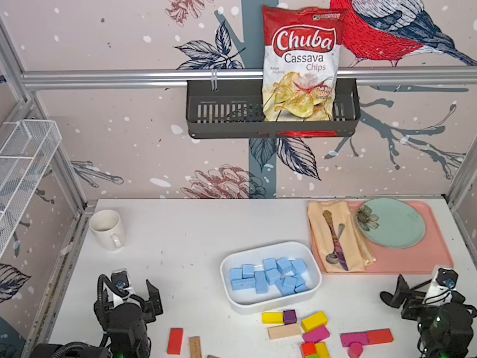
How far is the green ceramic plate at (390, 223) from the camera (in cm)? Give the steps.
Physical size ~ 20.2 cm
Edge pixels: (356, 223), (425, 223)
Size in pixels = 425 - 356 = 69 px
Focal length ~ 390 px
Depth = focal length * physical size / size in pixels = 390 * 20.2 / 69 = 114.2 cm
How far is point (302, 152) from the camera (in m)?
1.15
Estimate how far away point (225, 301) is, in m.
0.94
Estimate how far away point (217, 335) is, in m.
0.94
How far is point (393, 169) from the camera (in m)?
1.20
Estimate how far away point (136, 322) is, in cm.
70.9
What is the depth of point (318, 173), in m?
1.21
